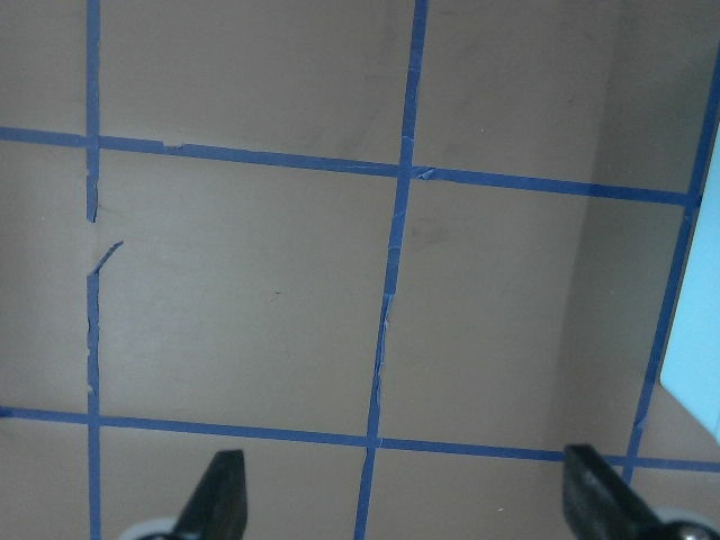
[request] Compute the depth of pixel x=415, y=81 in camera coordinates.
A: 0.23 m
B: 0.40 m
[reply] B
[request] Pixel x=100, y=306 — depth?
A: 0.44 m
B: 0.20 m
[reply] A
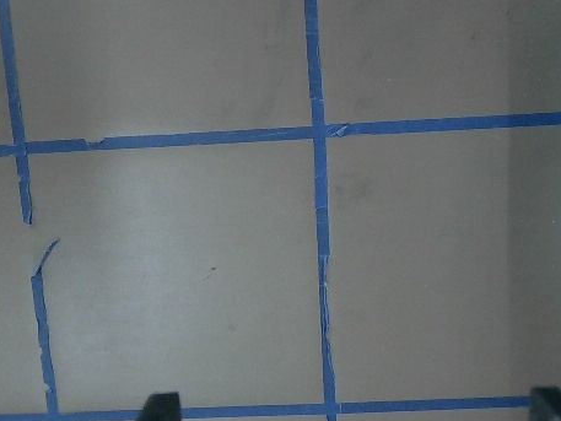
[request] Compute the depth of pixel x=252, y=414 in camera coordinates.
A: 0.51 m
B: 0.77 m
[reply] A
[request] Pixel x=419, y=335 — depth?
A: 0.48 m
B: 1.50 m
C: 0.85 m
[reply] A
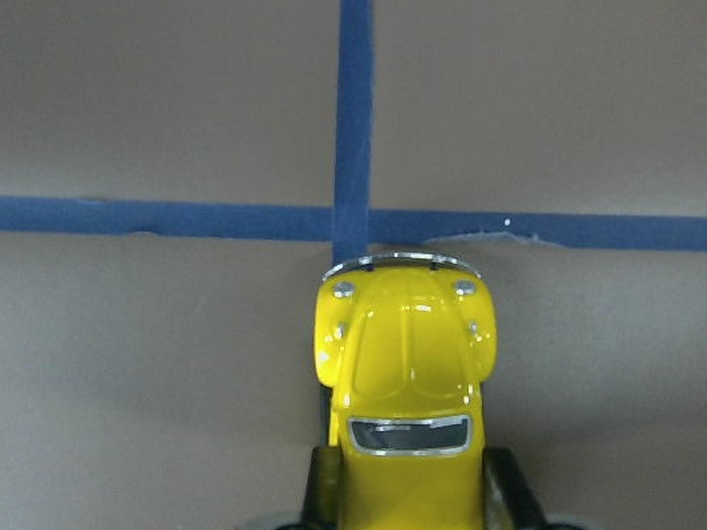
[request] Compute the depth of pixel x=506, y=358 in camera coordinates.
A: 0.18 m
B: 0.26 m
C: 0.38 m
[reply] A
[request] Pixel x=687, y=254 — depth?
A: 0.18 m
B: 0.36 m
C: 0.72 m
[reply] A
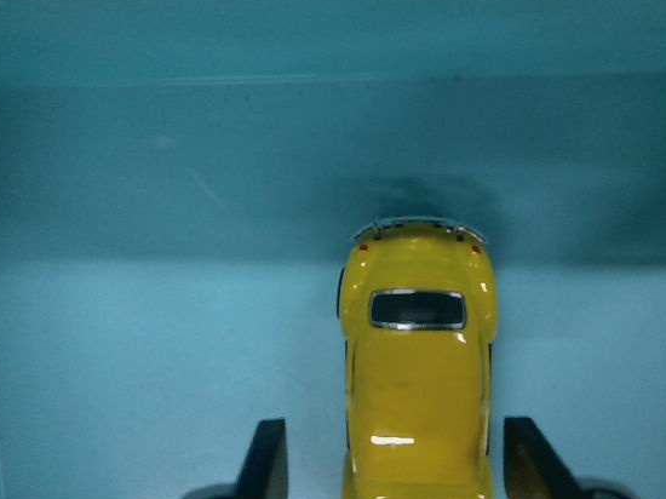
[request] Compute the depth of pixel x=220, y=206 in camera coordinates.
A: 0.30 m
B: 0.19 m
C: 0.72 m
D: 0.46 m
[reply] B
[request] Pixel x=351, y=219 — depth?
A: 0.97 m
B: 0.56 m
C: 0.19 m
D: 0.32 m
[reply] C
